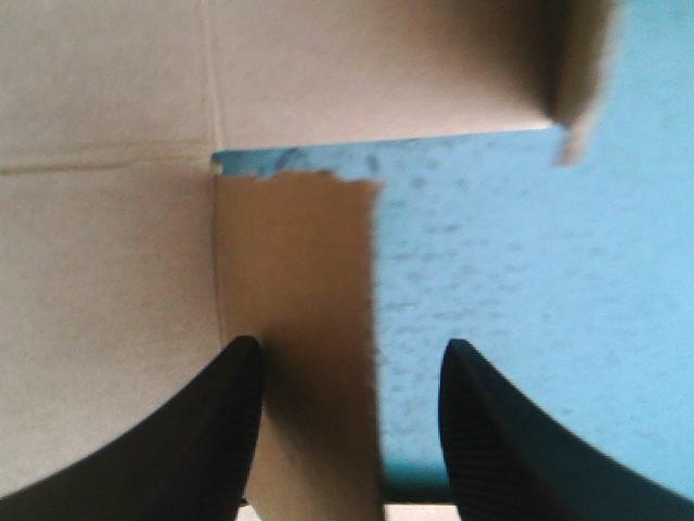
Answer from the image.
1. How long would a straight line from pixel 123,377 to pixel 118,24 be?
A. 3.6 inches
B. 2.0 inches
A
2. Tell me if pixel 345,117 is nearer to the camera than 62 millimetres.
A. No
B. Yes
A
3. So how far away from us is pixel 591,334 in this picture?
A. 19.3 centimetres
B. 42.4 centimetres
A
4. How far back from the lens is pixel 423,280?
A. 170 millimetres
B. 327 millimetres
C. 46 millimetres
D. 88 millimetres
A
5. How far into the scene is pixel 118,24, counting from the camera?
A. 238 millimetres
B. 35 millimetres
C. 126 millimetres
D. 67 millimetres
C
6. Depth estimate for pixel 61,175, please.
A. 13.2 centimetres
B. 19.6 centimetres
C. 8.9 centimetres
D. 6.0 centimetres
A
